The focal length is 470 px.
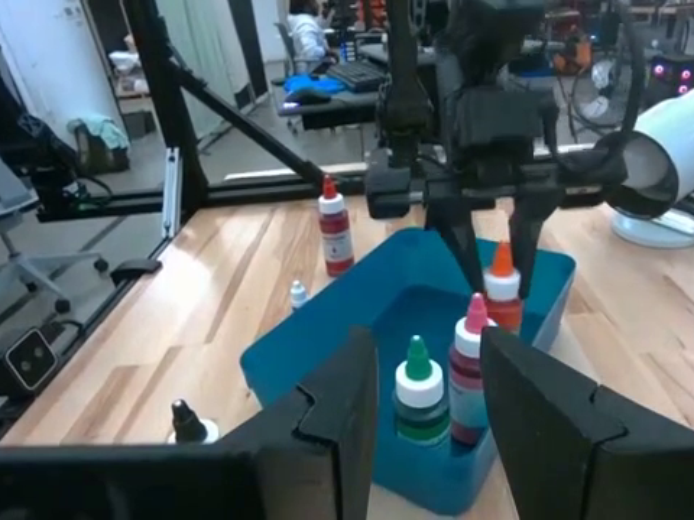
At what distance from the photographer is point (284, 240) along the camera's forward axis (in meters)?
0.679

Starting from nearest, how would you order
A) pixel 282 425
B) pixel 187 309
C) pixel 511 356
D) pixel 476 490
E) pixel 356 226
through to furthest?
pixel 282 425, pixel 511 356, pixel 476 490, pixel 187 309, pixel 356 226

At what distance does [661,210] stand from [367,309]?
1.136 feet

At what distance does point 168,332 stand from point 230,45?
5142 mm

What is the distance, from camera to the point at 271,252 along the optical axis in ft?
2.136

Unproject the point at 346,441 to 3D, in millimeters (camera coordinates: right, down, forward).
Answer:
(0, 25, 64)

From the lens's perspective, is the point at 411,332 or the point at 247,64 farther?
the point at 247,64

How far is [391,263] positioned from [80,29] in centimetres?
459.2

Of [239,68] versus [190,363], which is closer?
[190,363]

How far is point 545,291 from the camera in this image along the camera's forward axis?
43.7 centimetres

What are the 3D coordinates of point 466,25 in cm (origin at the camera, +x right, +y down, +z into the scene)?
(7.9, -15.5, 30.3)

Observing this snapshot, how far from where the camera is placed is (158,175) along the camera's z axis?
12.425 ft

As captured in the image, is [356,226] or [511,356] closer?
[511,356]

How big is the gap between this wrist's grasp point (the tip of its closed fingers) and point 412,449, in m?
0.181

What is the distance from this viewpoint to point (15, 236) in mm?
3179

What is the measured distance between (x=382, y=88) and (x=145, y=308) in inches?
18.92

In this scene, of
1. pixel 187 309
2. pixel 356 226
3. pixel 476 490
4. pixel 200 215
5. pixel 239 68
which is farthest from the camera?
pixel 239 68

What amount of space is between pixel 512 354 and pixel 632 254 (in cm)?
53.9

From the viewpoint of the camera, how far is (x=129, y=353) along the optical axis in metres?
0.489

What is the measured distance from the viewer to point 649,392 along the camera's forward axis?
0.350 meters

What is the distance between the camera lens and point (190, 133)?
2.546 feet

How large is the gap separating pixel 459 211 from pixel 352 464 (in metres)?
0.276

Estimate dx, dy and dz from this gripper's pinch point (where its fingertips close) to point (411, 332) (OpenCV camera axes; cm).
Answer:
(4.4, 5.2, 34.9)

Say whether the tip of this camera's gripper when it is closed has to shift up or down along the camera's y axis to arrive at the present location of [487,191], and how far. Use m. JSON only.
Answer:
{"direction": "up", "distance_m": 0.070}

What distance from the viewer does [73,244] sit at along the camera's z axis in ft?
9.795

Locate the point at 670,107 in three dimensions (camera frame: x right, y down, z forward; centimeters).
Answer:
(36.1, -17.1, 49.3)

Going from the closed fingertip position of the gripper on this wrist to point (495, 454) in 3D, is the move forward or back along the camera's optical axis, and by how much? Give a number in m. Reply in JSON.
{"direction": "forward", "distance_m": 0.195}
